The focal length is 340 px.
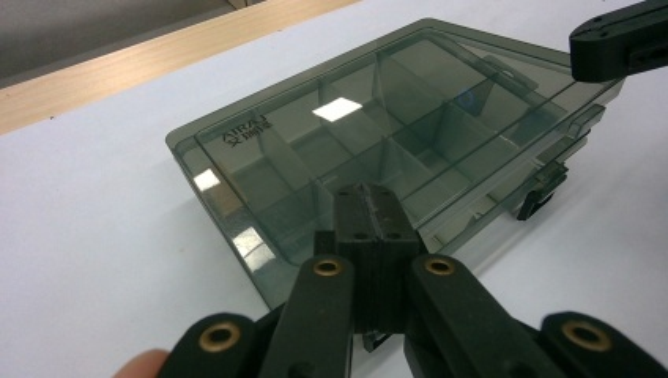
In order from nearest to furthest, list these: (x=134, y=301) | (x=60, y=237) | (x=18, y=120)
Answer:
(x=134, y=301)
(x=60, y=237)
(x=18, y=120)

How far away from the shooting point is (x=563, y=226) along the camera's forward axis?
204mm

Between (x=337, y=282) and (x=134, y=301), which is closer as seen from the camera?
(x=337, y=282)

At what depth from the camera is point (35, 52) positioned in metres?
1.444

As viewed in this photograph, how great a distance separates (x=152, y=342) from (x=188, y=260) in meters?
0.044

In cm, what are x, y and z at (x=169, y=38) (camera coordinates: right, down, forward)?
(-17.0, -15.7, 35.3)

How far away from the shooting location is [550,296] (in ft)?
0.587

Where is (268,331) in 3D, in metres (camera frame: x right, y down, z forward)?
(-0.012, 0.026, 0.062)

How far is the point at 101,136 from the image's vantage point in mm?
247

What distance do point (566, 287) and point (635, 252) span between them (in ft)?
0.171

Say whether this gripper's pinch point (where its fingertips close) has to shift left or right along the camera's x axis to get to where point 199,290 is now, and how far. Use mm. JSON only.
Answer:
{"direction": "left", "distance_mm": 82}

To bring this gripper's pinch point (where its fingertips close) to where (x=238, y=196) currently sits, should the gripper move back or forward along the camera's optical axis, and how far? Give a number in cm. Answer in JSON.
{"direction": "forward", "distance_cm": 5.5}

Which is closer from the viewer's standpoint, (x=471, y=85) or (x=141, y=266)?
(x=141, y=266)

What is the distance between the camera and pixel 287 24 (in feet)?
1.209

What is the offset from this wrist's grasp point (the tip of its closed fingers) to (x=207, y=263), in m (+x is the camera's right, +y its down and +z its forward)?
(-0.080, 0.035, 0.078)

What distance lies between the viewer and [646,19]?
0.145 meters

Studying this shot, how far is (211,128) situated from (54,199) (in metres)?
0.118

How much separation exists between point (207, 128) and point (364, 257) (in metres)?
0.146

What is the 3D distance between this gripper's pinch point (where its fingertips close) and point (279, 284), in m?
0.047

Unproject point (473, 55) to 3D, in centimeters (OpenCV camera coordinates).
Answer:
(9.7, -9.1, 23.3)

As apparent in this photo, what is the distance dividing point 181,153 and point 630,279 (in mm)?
252

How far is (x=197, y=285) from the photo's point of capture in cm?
18.3

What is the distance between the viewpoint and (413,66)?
235mm

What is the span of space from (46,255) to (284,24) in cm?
30.0

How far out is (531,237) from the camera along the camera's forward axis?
0.199 meters

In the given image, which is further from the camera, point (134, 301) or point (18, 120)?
point (18, 120)

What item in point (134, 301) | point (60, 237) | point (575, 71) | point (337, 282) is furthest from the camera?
point (60, 237)
